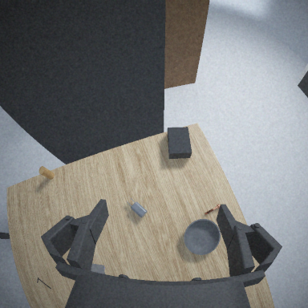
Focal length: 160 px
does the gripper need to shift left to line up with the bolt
No.
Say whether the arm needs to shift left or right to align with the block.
right
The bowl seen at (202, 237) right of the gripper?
Yes.
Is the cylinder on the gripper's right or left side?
left
